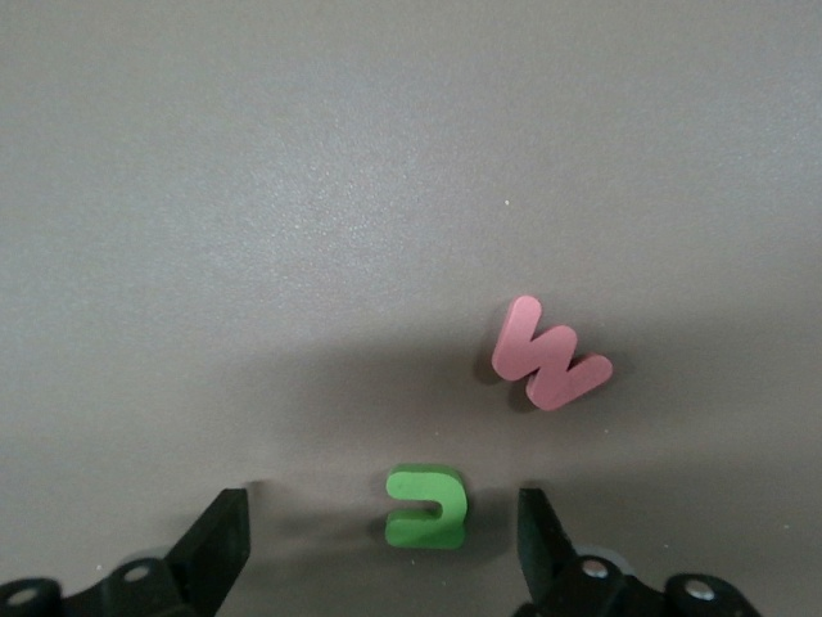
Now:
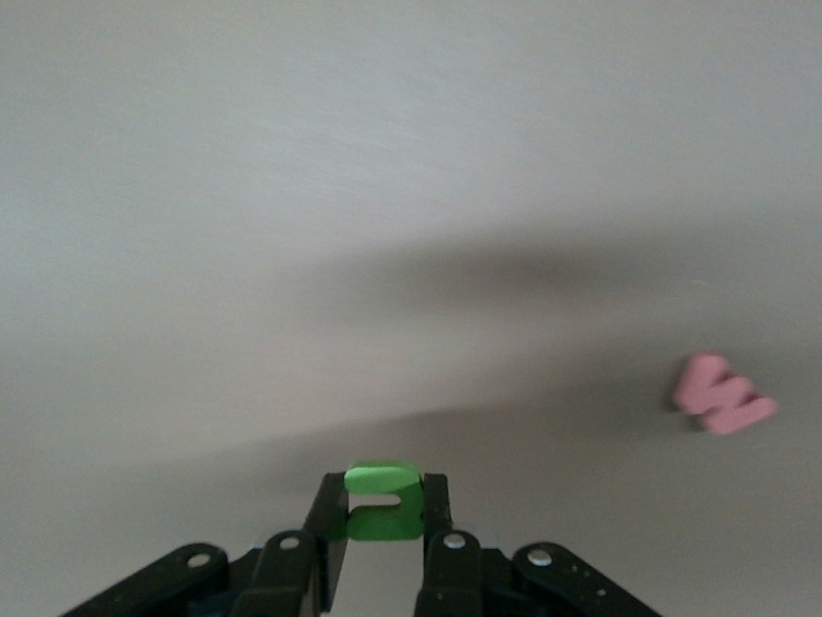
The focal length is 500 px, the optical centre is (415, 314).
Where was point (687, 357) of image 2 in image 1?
[503, 305]
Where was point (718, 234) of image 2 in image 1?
[527, 148]
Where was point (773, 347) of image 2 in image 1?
[609, 295]
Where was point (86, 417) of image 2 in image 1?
out of view
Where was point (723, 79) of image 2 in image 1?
out of view
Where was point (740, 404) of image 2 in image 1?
[567, 366]
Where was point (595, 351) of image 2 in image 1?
[383, 298]
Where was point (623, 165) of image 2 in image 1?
[407, 59]
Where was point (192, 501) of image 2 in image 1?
out of view
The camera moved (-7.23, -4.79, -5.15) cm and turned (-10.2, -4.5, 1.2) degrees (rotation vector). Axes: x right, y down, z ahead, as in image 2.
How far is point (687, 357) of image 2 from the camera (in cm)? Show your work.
Same point in image 1: (503, 305)
Lens distortion: small
Without the rotation = (503, 305) rotated by (10.2, 4.5, -1.2) degrees = (545, 211)
Disparity in y = 211 - 357 = -146 px
Pixels from centre = 211 - 314 = -103 px
Depth = (focal length × move down - pixels from centre × move ahead) / disparity = (500 × (-4.79) - (-103) × (-5.15)) / (-146) = (-2395 - 530.45) / (-146) = -2925.45 / (-146) = 20.0 cm
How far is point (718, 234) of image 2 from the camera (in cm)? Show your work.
Same point in image 1: (527, 148)
Lens distortion: small
Without the rotation = (527, 148) rotated by (10.2, 4.5, -1.2) degrees = (575, 34)
Disparity in y = 34 - 234 = -200 px
Pixels from centre = 34 - 314 = -280 px
Depth = (focal length × move down - pixels from centre × move ahead) / disparity = (500 × (-4.79) - (-280) × (-5.15)) / (-200) = (-2395 - 1442) / (-200) = -3837 / (-200) = 19.2 cm
